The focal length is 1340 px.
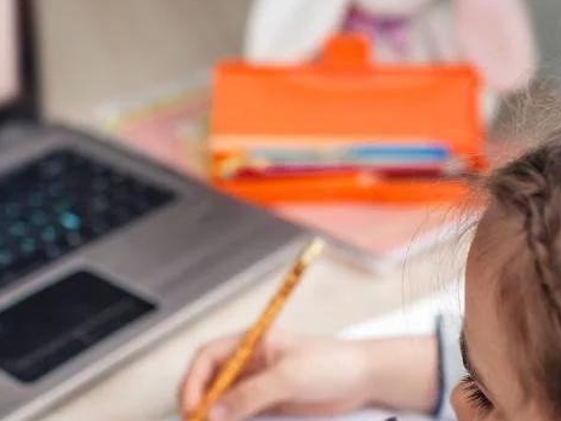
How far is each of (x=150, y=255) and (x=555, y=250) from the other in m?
0.41

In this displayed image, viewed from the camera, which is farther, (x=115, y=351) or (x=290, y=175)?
(x=290, y=175)

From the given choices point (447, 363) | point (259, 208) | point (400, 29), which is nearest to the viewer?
point (447, 363)

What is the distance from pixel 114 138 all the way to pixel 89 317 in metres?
0.23

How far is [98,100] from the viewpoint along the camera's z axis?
1041 millimetres

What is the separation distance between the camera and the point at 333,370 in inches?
26.8

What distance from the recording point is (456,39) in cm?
100

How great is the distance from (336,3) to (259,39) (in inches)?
2.4

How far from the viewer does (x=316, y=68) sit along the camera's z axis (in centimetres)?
96

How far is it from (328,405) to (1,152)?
33 centimetres

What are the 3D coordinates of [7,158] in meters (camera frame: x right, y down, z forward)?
(-0.18, -0.03, 0.89)

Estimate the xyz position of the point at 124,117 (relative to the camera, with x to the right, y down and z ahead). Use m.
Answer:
(-0.12, -0.07, 1.00)

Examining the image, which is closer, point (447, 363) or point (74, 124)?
point (447, 363)

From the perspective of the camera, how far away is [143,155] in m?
0.90

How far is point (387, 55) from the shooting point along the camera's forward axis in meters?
1.01

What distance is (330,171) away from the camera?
2.98ft

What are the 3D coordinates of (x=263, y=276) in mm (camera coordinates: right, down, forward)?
(-10, 39, 807)

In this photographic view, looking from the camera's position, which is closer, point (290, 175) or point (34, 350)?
point (34, 350)

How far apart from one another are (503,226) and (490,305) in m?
0.03

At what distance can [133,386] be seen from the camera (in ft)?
2.34

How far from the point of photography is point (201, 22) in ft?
3.80

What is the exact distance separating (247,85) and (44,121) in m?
0.15

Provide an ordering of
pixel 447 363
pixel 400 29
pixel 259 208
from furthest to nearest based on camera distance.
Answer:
pixel 400 29, pixel 259 208, pixel 447 363
